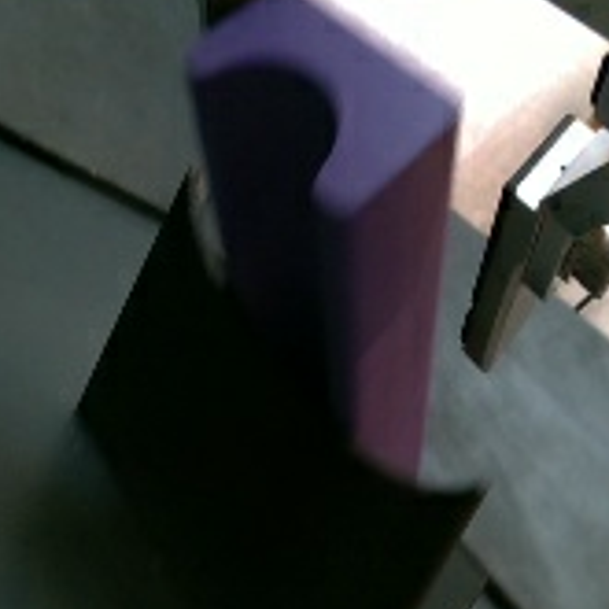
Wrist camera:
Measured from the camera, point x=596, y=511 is 36.1 centimeters away.
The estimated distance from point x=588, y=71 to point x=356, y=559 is 54.2 centimeters.
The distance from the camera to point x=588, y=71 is 56.1 centimeters.
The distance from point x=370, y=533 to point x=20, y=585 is 8.3 centimeters.
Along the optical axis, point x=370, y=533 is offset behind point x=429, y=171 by 2.3 centimeters.
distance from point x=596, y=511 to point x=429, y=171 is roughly 31.2 centimeters
